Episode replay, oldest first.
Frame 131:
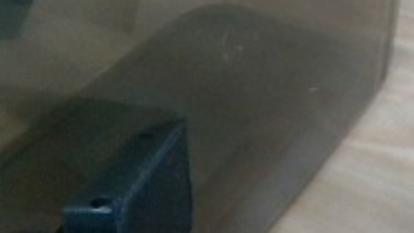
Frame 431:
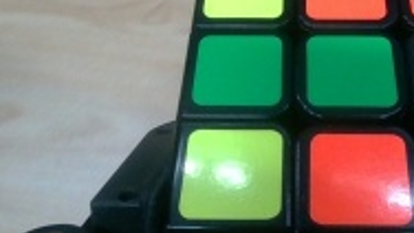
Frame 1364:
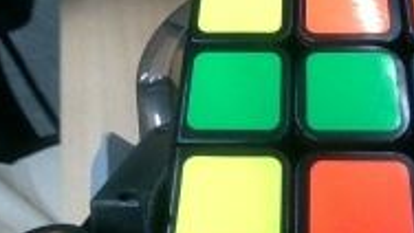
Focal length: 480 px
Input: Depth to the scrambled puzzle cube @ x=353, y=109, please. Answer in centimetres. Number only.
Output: 7.4
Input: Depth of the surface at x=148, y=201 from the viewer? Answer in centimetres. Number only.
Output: 7.0
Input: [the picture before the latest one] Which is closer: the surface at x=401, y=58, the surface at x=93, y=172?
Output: surface at x=401, y=58
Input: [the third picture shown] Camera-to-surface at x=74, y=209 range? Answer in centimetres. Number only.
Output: 28.5
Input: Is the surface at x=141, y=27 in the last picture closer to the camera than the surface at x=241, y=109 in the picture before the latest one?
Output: no
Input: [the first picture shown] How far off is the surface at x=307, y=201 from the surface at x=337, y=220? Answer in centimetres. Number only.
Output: 1.4
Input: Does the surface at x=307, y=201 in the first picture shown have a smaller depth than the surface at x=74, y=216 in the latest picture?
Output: yes
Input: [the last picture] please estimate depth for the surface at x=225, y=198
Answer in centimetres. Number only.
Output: 7.2
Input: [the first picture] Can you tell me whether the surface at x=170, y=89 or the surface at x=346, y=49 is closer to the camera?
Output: surface at x=170, y=89
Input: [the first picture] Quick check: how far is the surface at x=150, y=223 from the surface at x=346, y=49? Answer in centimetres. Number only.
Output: 10.5
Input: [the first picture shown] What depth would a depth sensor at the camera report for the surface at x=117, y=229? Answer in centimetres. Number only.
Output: 6.8
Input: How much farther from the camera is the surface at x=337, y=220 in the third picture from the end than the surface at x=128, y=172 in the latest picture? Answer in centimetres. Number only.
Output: 7.7
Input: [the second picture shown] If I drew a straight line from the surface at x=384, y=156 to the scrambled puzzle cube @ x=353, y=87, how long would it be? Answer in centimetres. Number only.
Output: 1.2
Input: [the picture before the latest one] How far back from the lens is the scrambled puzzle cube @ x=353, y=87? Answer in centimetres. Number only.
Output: 7.1
